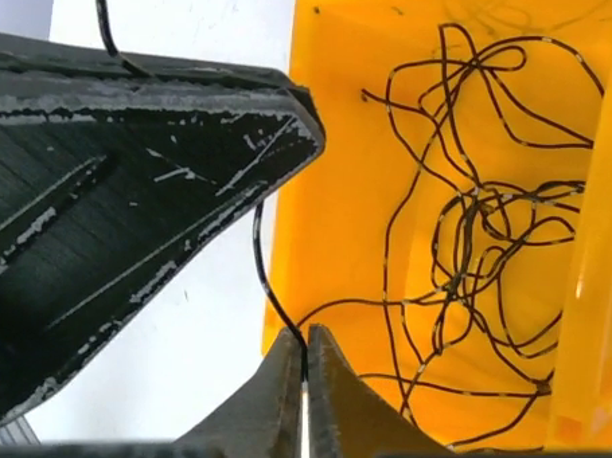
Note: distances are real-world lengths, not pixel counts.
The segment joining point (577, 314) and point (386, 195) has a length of 115mm.
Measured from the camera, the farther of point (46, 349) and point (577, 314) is point (577, 314).
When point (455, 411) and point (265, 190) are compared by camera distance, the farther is point (455, 411).
